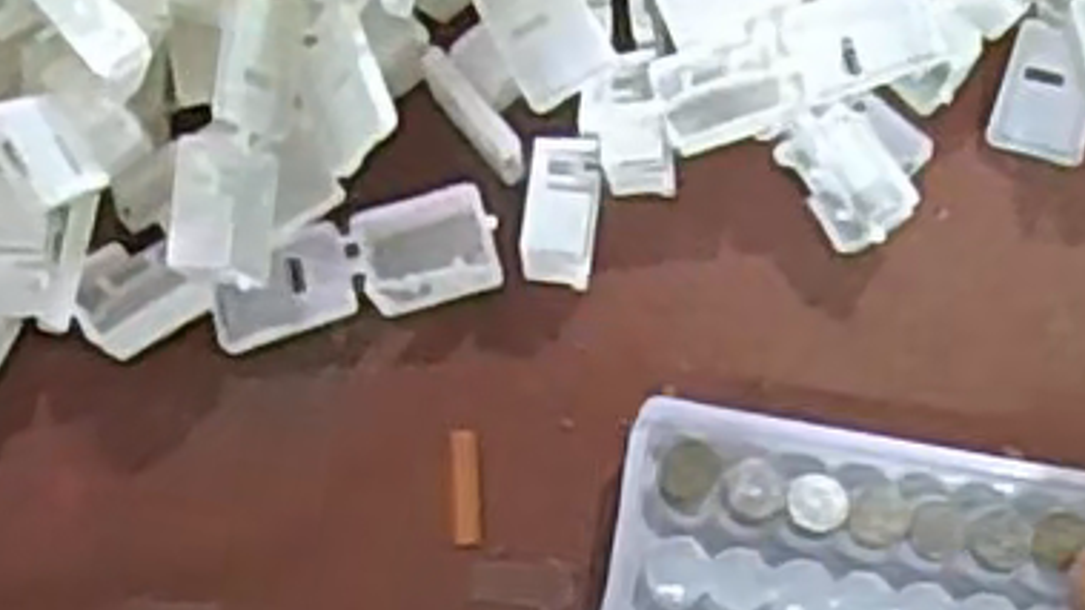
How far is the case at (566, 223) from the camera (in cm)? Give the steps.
Endpoints: (570, 136), (551, 284)
True size ≈ 2.9 cm
Apparent size = √((570 - 551)² + (284 - 136)²) = 149 px
Focal length ≈ 1730 px
Depth = focal length · true size / apparent size = 1730 · 2.9 / 149 = 33.7 cm
